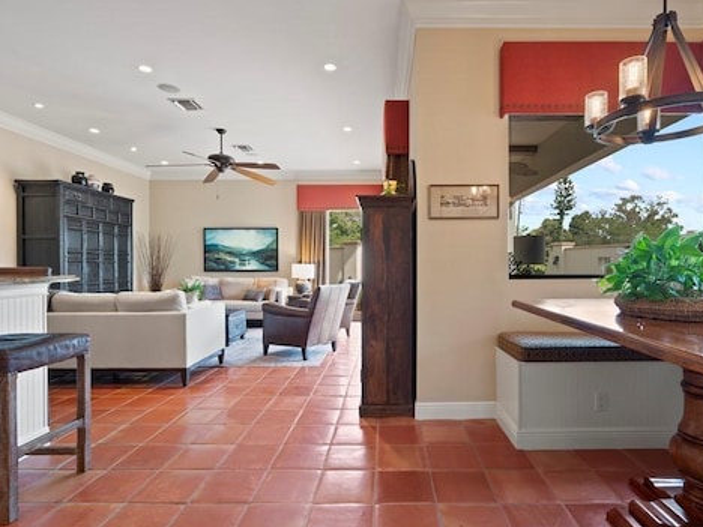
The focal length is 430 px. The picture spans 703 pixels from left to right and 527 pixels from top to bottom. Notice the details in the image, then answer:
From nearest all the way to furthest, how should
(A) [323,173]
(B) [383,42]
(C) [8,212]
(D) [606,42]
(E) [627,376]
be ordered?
1. (E) [627,376]
2. (D) [606,42]
3. (B) [383,42]
4. (C) [8,212]
5. (A) [323,173]

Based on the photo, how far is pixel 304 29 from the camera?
351cm

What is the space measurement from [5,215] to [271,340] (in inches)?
151

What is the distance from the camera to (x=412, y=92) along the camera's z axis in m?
3.35

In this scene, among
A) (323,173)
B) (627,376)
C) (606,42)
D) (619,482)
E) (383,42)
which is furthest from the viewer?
(323,173)

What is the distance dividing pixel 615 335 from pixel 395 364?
195 centimetres

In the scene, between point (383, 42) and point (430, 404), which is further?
point (383, 42)

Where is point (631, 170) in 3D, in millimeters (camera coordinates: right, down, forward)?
(2078, -691, 3031)

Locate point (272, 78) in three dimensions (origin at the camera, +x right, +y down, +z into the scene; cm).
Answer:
(-79, -188, 448)

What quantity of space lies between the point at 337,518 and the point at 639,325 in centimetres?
147

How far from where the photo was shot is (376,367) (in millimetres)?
3153

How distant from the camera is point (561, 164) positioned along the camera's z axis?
3.12m

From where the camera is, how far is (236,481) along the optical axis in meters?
2.22

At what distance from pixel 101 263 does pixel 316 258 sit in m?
3.61

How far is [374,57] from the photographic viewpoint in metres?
3.92

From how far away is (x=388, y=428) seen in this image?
2899 mm

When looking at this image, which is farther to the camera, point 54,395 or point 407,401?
point 54,395

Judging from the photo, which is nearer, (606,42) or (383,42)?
(606,42)

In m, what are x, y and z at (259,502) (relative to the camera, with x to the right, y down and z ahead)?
(-0.42, 1.11, 2.01)

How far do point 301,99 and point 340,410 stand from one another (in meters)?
3.52

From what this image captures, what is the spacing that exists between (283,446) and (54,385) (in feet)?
9.35

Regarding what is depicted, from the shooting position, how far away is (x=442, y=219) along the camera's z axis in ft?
10.0

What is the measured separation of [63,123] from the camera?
20.0 feet
